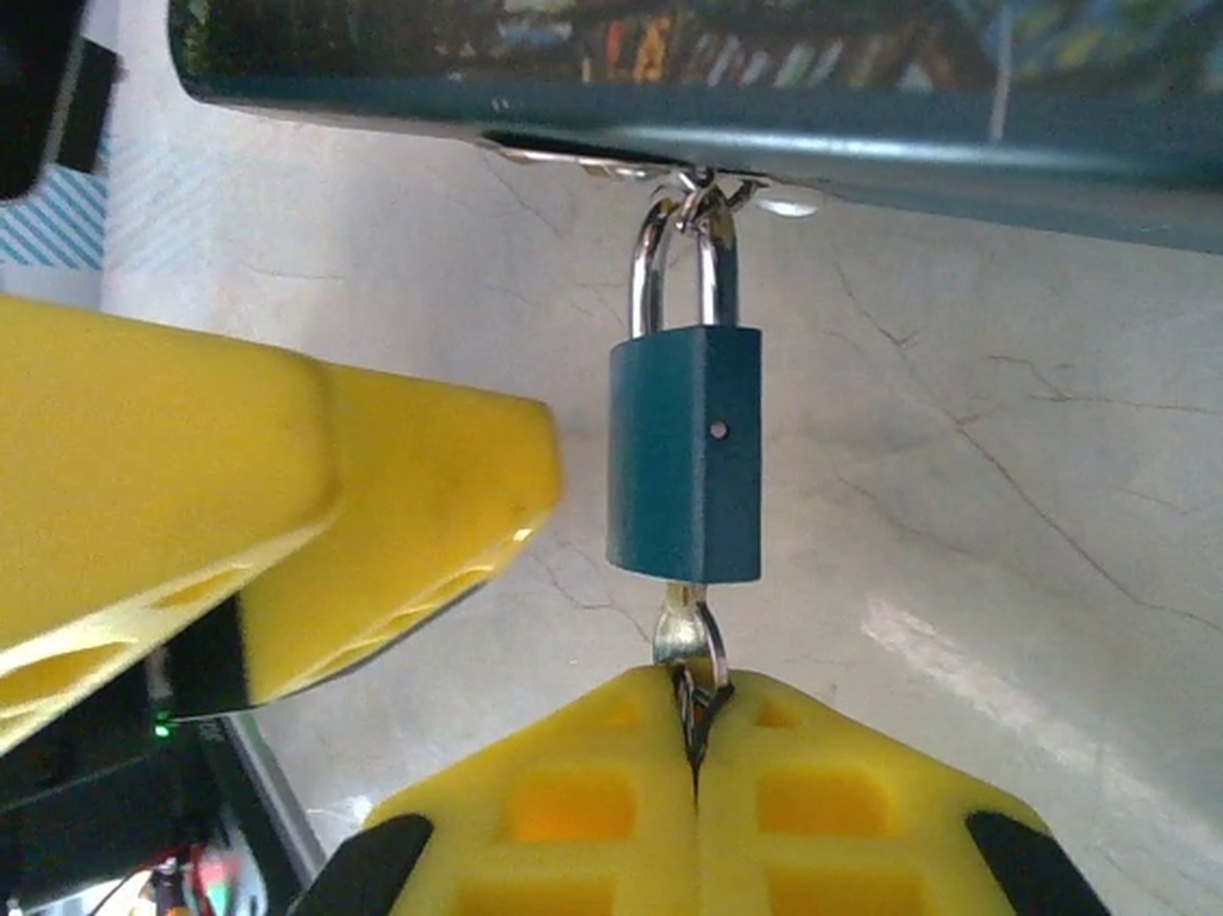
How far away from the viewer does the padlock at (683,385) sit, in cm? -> About 8.0 centimeters.
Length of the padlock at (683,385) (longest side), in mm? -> About 36 millimeters.
